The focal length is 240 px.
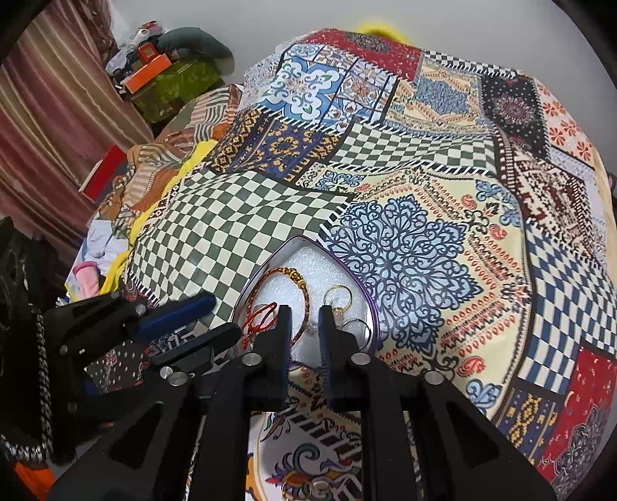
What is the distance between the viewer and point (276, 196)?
254mm

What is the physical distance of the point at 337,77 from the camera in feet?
1.02

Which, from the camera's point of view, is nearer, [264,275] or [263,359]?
[263,359]

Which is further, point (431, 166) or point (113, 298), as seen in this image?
point (431, 166)

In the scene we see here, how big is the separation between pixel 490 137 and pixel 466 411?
31.8cm

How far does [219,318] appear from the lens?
0.662 feet

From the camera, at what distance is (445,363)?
0.372 feet

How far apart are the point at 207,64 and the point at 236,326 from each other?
5.407 ft

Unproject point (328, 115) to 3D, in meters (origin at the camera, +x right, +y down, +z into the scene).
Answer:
(0.041, -0.211, 0.314)

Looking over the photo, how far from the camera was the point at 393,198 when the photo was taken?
0.19m

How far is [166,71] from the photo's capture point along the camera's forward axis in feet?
2.82

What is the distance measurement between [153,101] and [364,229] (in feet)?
5.09

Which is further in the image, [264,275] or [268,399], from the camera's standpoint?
[264,275]

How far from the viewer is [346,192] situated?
0.23 metres

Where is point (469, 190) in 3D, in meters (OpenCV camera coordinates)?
(0.153, -0.059, 0.171)

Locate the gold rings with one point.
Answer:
(338,297)

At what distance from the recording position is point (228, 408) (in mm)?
55

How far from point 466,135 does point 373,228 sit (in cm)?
21.6
